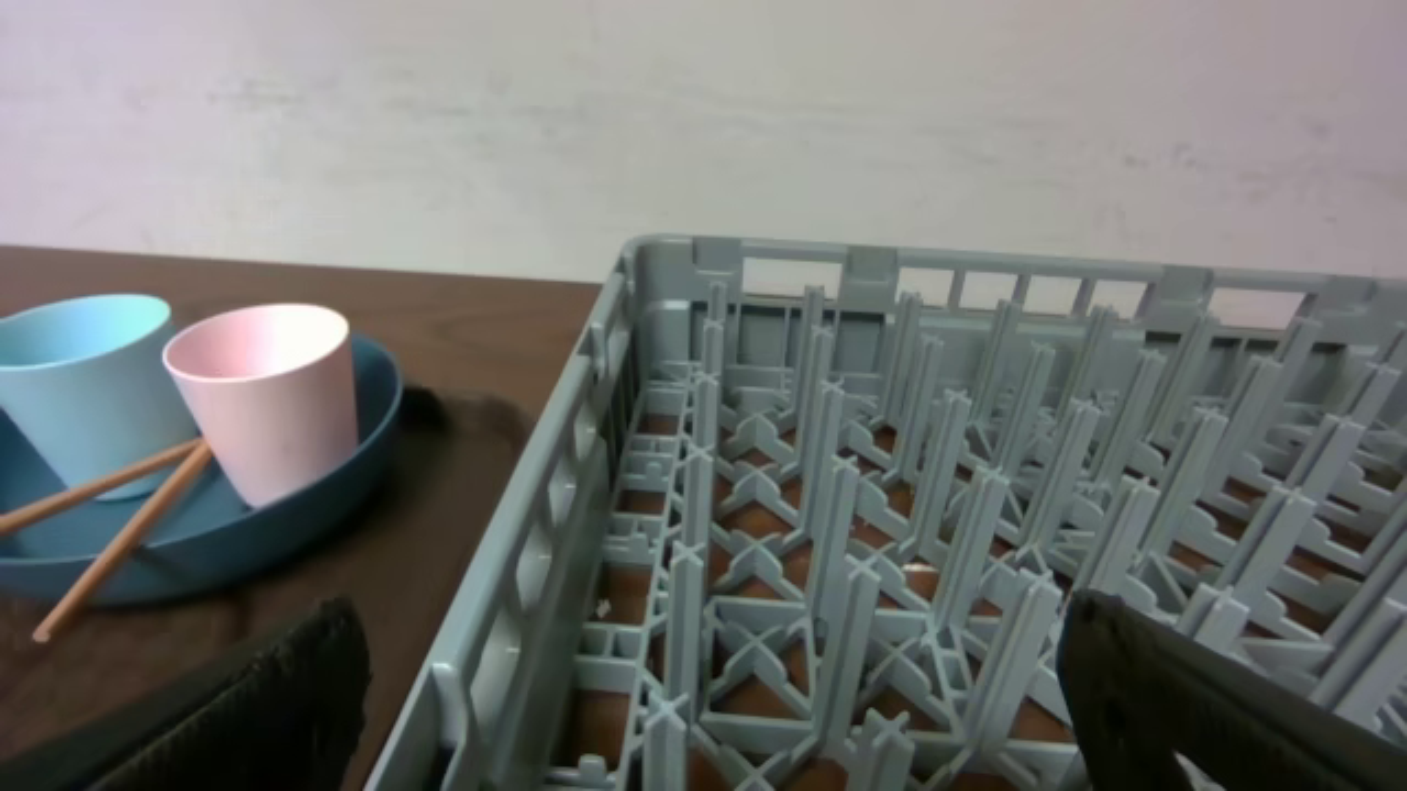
If this photo were mirrored side-to-side, on which side of centre would the blue plate seen at (216, 539) be: right or left?
right
Is the blue plate seen at (216, 539) closer to the right or left edge of the photo?
left
